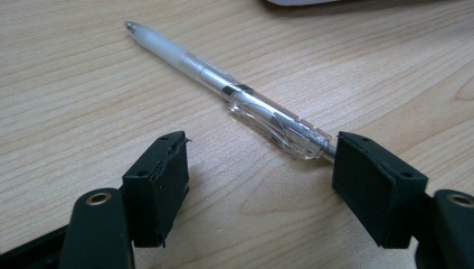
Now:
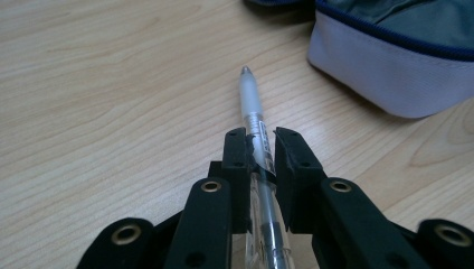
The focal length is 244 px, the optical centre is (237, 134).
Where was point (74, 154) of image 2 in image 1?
[101, 71]
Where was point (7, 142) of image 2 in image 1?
[29, 58]
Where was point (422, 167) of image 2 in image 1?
[468, 101]
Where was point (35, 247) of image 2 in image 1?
[68, 153]
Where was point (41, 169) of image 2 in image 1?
[68, 84]
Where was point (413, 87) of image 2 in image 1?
out of view
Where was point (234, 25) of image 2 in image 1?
out of view
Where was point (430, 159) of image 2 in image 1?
out of view
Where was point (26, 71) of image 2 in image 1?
out of view
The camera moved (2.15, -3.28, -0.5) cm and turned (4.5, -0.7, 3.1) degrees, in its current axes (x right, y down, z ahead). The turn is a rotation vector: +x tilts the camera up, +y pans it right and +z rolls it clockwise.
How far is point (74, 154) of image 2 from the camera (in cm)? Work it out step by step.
In image 1: (101, 71)
Lens distortion: small
With the camera's turn undone = (101, 71) rotated by (-4.5, 0.7, -3.1) degrees = (104, 99)
Shift in y = 99 - 154 = -55 px
Pixels from centre = 99 - 134 = -35 px
Depth = (focal length * move down - pixels from centre * move ahead) / shift = (244 * (-3.28) - (-35) * (-0.5)) / (-55) = (-800.32 - 17.5) / (-55) = -817.82 / (-55) = 14.9 cm
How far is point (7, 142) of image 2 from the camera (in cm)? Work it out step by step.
In image 1: (29, 58)
Lens distortion: small
With the camera's turn undone = (29, 58) rotated by (-4.5, 0.7, -3.1) degrees = (35, 90)
Shift in y = 90 - 142 = -52 px
Pixels from centre = 90 - 134 = -44 px
Depth = (focal length * move down - pixels from centre * move ahead) / shift = (244 * (-3.28) - (-44) * (-0.5)) / (-52) = (-800.32 - 22) / (-52) = -822.32 / (-52) = 15.8 cm
